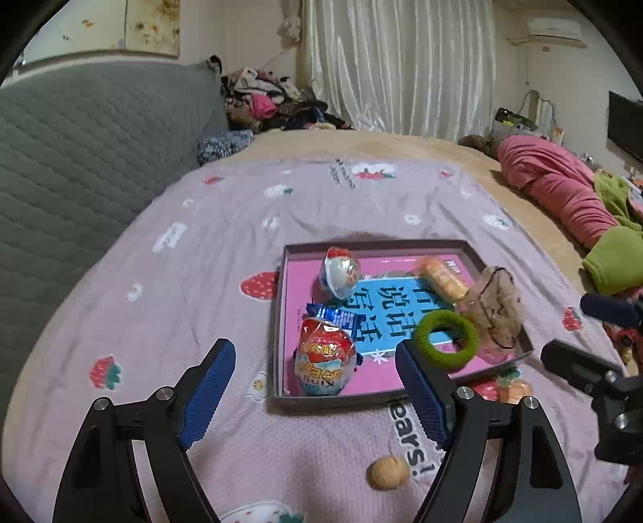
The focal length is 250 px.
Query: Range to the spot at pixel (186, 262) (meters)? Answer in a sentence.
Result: From the lens, the spot at pixel (186, 262) is about 0.378 m away.
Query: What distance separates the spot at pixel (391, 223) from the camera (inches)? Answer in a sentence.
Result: In camera coordinates, the spot at pixel (391, 223) has a depth of 17.5 in.
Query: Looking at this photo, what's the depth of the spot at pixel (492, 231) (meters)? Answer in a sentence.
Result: The range from the camera to the spot at pixel (492, 231) is 0.436 m.
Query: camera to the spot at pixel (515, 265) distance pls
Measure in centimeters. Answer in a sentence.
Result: The spot at pixel (515, 265) is at a depth of 35.8 cm.
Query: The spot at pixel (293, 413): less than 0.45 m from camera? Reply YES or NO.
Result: YES.
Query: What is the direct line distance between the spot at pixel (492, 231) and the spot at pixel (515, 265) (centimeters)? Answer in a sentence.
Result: The straight-line distance between the spot at pixel (492, 231) and the spot at pixel (515, 265) is 11.0 cm.
